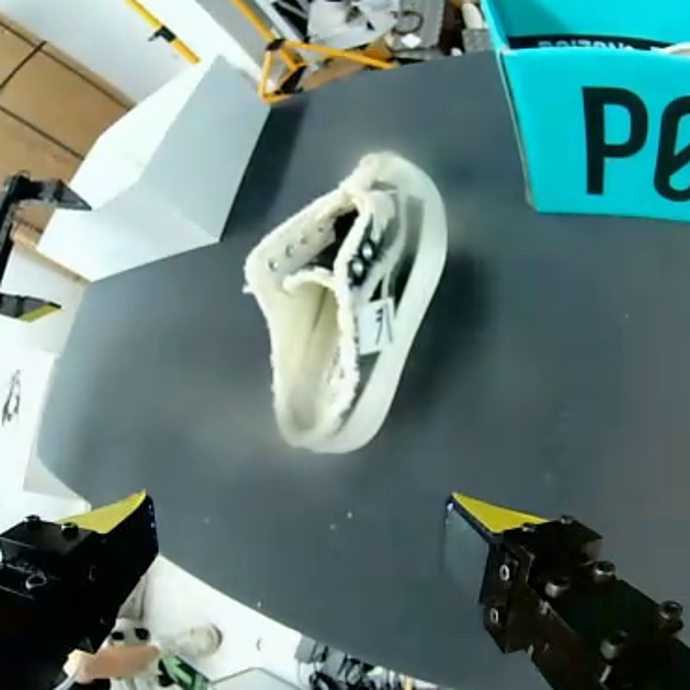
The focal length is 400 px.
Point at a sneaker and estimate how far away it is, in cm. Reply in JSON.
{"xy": [347, 314], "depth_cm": 24.4}
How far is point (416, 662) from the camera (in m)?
0.211
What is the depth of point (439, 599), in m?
0.223
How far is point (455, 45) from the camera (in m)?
1.140
